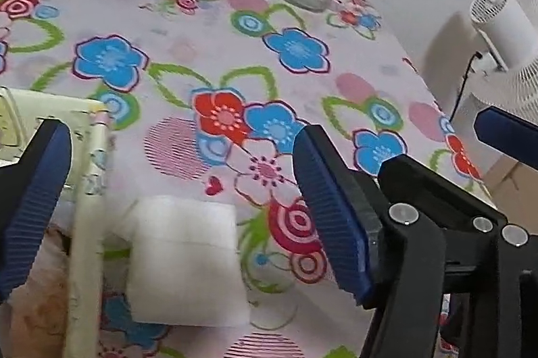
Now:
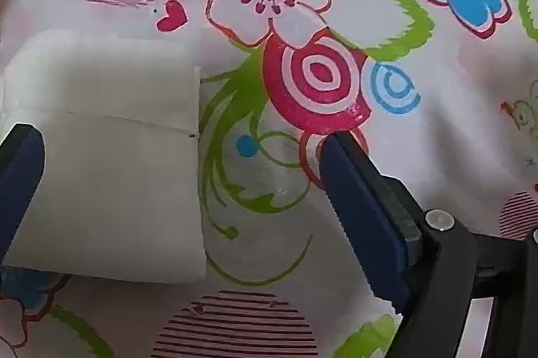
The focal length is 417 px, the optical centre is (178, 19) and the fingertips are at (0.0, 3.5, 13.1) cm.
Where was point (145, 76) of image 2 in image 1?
[212, 223]
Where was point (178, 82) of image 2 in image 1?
[227, 225]
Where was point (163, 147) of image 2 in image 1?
[225, 258]
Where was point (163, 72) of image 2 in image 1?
[219, 220]
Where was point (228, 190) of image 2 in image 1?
[252, 282]
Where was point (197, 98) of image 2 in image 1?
[235, 234]
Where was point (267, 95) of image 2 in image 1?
[270, 233]
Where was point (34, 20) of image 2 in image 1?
[127, 182]
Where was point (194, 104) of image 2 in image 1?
[234, 236]
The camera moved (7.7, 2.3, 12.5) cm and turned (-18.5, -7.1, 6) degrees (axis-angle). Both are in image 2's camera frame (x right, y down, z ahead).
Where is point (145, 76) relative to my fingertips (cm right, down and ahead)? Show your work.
Same point in image 1: (212, 223)
Lens distortion: significant, but it mostly cancels in the depth
Corrected for the turn = (212, 223) rotated by (18.5, 7.1, -6) degrees = (272, 70)
Shift in x = 272 − 145 = 127 px
Pixels from centre = 272 − 178 = 94 px
Depth = (focal length × move right − pixels from centre × move ahead) ÷ shift = (417 × 7.7 − 94 × 12.5) ÷ 127 = (3210.9 − 1175) ÷ 127 = 2035.9 ÷ 127 = 16.0 cm
Right of the camera = (x − centre x) × depth ÷ focal length = (145 − 178) × 16.0 ÷ 417 = -1.3 cm
Down from the camera = (y − centre y) × depth ÷ focal length = (76 − 19) × 16.0 ÷ 417 = 2.2 cm
Offset = (right, down, depth) − fingertips = (-1.3, 2.2, 16.0) − (0.0, 3.5, 13.1) = (-1.3, -1.3, 2.9) cm
If I closed now, would that point be between the fingertips? no
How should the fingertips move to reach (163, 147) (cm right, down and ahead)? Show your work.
Same point in image 1: (225, 258)
Lens distortion: too large to triangulate
Estimated depth ≈ 13.5 cm
Right of the camera ≈ -0.5 cm
Down from the camera ≈ 4.3 cm
Offset = (right, down, depth) − fingertips = (-0.5, 4.3, 13.5) − (0.0, 3.5, 13.1) = (-0.5, 0.8, 0.4) cm
If I closed now, would that point be between the fingertips? yes
